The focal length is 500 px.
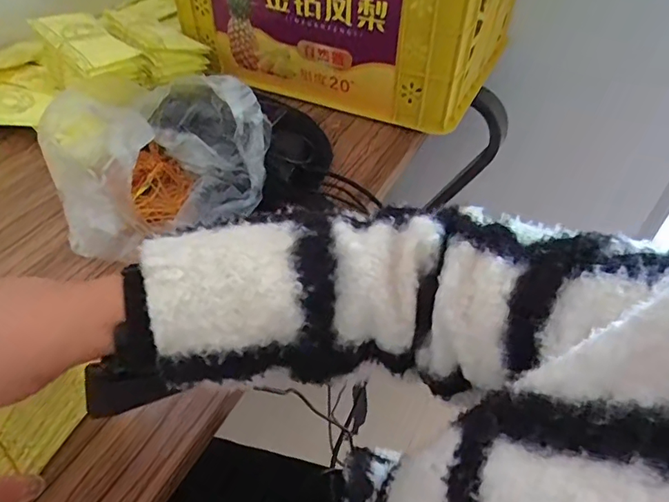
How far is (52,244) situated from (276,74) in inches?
15.49

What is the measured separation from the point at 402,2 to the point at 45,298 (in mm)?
501

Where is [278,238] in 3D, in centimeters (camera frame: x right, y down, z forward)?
(-3.4, -0.7, 30.4)

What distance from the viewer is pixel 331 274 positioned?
29.8 cm

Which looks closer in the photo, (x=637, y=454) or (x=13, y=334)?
(x=637, y=454)

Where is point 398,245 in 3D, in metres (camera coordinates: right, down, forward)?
(0.039, -0.003, 0.310)

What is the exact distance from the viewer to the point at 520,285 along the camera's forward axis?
10.24 inches

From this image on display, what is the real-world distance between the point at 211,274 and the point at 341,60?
1.573 feet

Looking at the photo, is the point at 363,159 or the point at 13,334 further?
the point at 363,159

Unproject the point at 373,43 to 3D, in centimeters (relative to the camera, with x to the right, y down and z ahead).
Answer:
(4.9, -26.1, 63.2)

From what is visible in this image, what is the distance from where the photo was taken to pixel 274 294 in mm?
283

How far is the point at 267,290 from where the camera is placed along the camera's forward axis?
0.282 meters

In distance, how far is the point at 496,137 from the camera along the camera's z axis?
88.6cm

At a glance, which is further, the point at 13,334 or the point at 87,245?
the point at 87,245

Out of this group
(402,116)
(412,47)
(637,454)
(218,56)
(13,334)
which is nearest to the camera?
(637,454)

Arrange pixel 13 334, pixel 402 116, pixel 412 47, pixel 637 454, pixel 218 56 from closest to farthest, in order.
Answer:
pixel 637 454 < pixel 13 334 < pixel 412 47 < pixel 402 116 < pixel 218 56

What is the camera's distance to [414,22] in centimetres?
59.1

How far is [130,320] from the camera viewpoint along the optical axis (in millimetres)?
266

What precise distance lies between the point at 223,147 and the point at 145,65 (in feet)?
0.873

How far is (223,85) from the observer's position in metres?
0.451

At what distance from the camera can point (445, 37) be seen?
589mm

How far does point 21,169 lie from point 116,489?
428mm

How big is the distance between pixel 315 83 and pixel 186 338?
536 millimetres
